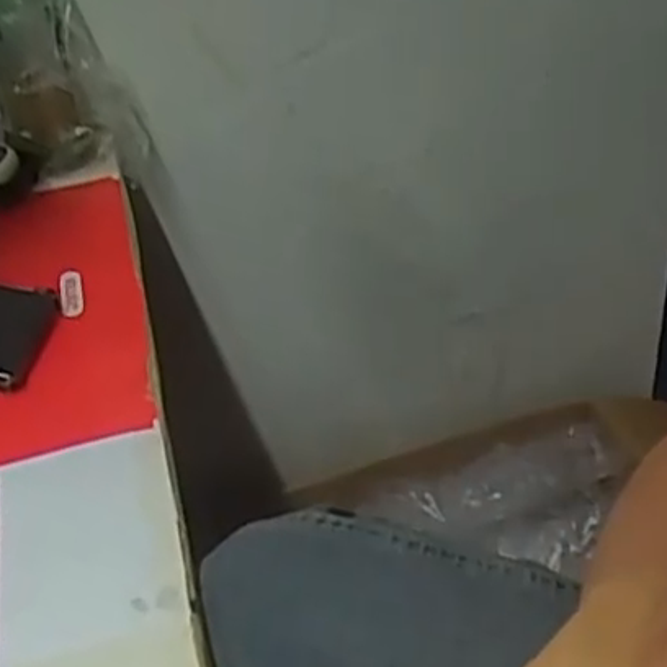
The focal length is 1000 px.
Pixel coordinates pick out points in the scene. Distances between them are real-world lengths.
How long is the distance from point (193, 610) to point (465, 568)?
122 millimetres

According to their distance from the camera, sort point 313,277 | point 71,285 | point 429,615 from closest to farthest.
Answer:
point 429,615
point 71,285
point 313,277

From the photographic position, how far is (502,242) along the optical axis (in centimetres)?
92.4

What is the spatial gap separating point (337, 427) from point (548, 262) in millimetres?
329

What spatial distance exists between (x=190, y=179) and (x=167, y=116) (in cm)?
7.3

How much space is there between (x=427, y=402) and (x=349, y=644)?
2.384 ft

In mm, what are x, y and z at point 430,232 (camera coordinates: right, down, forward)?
(88, -91, 894)

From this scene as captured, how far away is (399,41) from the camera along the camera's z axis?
598 mm

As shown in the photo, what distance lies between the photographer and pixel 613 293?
1.063 meters

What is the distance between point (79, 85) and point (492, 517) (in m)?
0.620

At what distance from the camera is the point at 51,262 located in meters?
0.681

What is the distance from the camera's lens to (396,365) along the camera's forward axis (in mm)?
1082

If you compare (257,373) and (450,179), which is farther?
(257,373)

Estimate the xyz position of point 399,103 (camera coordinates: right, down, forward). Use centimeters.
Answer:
(4.6, -16.0, 68.8)

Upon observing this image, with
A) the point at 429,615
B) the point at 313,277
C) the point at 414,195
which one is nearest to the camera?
the point at 429,615

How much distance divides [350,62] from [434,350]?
0.481m

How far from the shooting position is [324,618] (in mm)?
425

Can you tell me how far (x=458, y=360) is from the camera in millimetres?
1084

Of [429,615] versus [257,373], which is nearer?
[429,615]

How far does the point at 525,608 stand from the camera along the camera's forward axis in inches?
17.21

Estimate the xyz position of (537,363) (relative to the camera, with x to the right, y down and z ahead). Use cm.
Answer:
(22.8, 3.4, 111.4)
